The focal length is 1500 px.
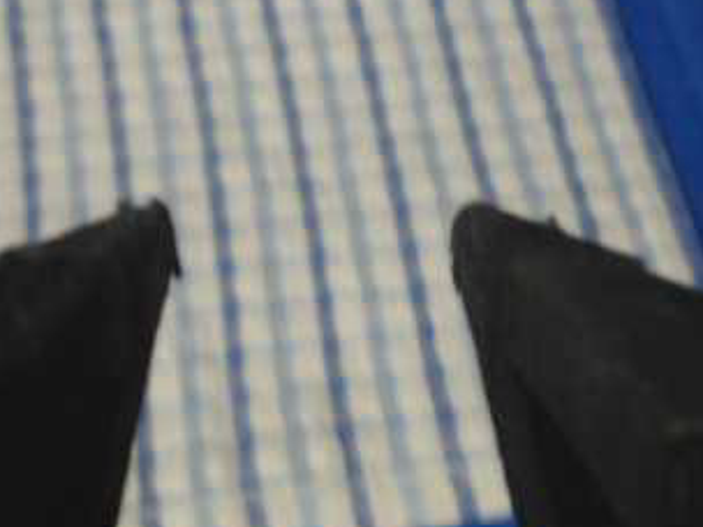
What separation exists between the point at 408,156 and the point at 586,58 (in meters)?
0.069

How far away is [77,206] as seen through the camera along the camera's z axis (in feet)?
1.421

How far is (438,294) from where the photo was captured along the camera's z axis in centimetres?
42.6

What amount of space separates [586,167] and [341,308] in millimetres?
89

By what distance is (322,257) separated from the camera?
0.430m

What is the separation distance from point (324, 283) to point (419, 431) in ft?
0.167

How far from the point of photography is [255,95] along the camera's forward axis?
1.498 feet

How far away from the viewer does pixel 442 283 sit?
0.428 m

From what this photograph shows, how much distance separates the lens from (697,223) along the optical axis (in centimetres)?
44.6

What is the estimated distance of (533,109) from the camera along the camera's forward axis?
0.461 m

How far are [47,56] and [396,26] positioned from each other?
110 mm

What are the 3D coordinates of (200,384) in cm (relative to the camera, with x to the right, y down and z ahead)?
(-4.1, 3.3, 40.8)

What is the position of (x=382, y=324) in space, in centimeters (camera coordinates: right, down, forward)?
(0.9, 1.7, 42.0)

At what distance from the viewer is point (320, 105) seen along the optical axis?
1.498 ft

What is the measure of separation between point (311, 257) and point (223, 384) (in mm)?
47

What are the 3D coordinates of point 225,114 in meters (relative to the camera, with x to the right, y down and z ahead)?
(-0.038, -0.045, 0.452)

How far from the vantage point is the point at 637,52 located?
0.477 metres

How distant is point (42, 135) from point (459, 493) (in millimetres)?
162
